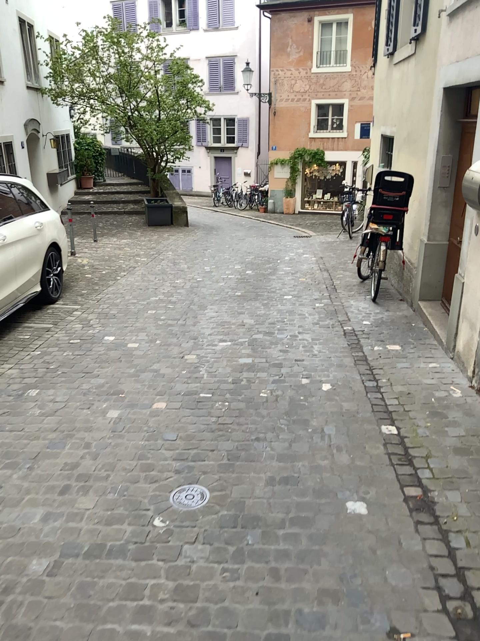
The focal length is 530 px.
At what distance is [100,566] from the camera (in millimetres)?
2072

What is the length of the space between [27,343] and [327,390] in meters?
2.72

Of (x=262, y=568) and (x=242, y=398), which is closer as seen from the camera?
(x=262, y=568)

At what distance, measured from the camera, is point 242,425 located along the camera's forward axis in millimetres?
3162

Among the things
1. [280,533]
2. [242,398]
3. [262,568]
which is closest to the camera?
[262,568]

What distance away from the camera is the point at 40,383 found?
387 cm

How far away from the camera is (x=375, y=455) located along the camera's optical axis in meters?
2.80

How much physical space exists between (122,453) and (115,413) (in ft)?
1.67

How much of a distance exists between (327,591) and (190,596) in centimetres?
50

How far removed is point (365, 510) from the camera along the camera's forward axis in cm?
236

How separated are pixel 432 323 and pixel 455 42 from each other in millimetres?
2333

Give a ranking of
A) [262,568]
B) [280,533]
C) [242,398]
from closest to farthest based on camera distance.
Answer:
[262,568], [280,533], [242,398]

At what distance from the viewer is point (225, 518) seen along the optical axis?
2.34 m

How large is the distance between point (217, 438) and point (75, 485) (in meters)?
0.82

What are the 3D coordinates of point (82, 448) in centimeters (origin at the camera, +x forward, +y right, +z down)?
(294, -87, 75)

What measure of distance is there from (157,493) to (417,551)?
3.87 feet

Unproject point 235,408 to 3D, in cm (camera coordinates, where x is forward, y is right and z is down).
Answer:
(338, -3, 60)

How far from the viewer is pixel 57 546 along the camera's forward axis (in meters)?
2.19

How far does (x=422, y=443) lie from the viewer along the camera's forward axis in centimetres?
292

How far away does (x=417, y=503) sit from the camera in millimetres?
2408

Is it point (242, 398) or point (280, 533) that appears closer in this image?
point (280, 533)

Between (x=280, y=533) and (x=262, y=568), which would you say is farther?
(x=280, y=533)

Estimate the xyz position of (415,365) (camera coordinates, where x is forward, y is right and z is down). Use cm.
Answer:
(397, 132, 39)
